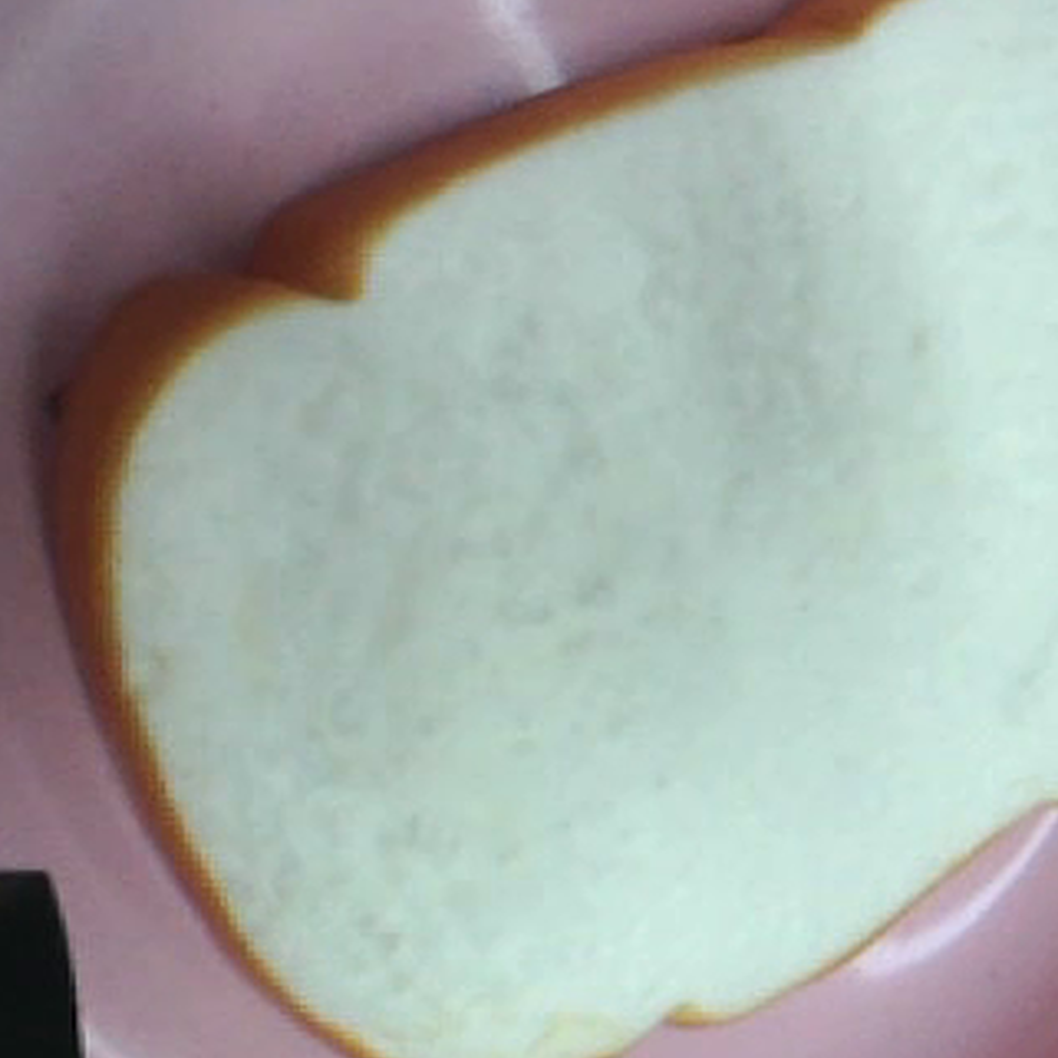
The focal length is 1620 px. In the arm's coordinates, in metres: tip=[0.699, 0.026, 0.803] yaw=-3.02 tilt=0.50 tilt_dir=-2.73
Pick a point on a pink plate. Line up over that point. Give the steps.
Pink plate: at (24, 70)
Spot straight below the gripper: (414, 768)
Offset right in the picture ≈ -0.030 m
Offset up in the picture ≈ 0.065 m
Picture right, in the arm's axes = (cos(yaw), sin(yaw)) = (cos(-3.02), sin(-3.02)) = (-0.993, -0.121)
Picture up, in the arm's axes = (-sin(yaw), cos(yaw)) = (0.121, -0.993)
Move = offset right × picture right + offset up × picture up = -0.030 × (-0.993, -0.121) + 0.065 × (0.121, -0.993) = (0.038, -0.061) m
New position = tip + move = (0.699, 0.026) + (0.038, -0.061) = (0.737, -0.035) m
Distance to move = √(0.038² + (-0.061)²) = 0.072 m
Lined up before the move (within 0.02 m)? 0.072 ≥ 0.02, so no
